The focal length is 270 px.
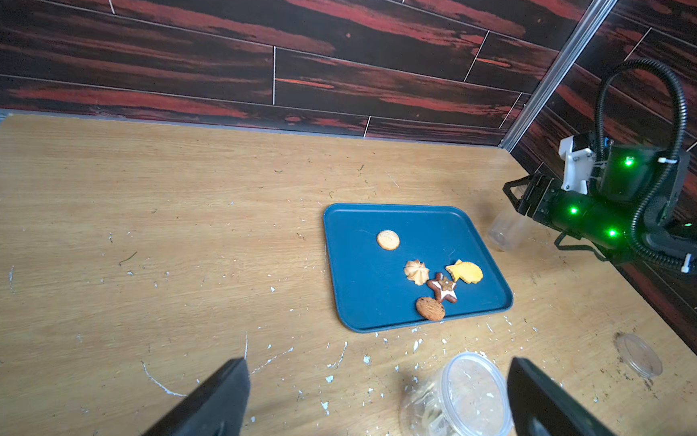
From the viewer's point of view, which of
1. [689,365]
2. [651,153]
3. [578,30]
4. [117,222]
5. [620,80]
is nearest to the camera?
[651,153]

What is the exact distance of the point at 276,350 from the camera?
12.78 inches

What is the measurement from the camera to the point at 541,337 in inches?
15.96

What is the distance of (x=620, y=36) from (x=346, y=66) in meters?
0.64

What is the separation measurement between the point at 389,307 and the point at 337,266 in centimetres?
9.6

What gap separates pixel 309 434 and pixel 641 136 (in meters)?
0.83

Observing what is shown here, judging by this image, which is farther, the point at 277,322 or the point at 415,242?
the point at 415,242

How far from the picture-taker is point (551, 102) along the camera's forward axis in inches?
27.93

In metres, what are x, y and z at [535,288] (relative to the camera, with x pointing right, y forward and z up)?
(0.347, 0.470, -0.123)

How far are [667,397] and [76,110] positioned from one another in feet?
3.48

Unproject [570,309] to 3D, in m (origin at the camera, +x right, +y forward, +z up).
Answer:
(0.406, 0.456, -0.156)

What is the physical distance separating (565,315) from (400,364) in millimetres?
336

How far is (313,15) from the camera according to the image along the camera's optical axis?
1.566 ft

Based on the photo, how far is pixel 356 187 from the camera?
54.4 cm

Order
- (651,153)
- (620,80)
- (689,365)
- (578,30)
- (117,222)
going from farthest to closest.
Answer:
(578,30) → (620,80) → (689,365) → (117,222) → (651,153)

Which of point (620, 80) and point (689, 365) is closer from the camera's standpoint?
point (689, 365)

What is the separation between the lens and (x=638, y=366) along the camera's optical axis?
15.58 inches

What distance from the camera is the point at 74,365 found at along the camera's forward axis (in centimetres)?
28.5

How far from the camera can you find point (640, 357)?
0.40 metres

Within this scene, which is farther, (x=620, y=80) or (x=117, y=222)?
(x=620, y=80)

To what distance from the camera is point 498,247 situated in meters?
0.52

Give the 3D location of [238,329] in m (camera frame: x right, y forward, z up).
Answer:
(-0.128, 0.332, -0.123)

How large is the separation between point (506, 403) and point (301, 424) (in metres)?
0.20
